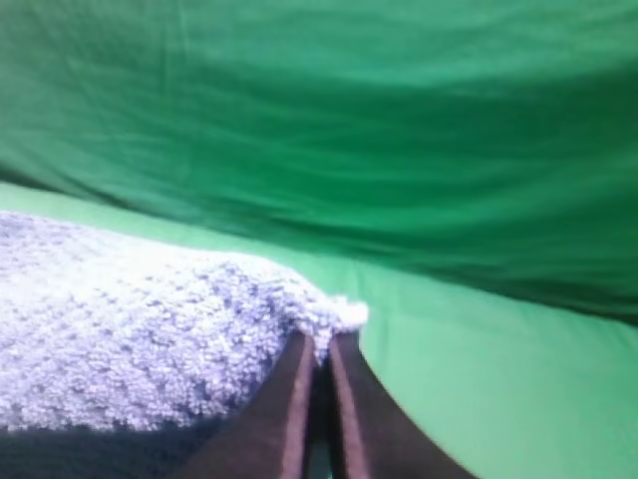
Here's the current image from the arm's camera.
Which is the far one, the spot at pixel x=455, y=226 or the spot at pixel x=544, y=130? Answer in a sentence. Of the spot at pixel x=455, y=226 and the spot at pixel x=544, y=130, the one sitting further away is the spot at pixel x=455, y=226.
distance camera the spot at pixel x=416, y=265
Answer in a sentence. From the viewpoint of this photo, the spot at pixel x=416, y=265 is 669mm away.
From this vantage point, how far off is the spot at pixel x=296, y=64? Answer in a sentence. The camera sees the spot at pixel x=296, y=64 at a depth of 480mm.
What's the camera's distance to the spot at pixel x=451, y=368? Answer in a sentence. Measured from the camera, the spot at pixel x=451, y=368 is 582mm away.
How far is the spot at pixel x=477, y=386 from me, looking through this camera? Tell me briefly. The spot at pixel x=477, y=386 sits 568mm from the camera.
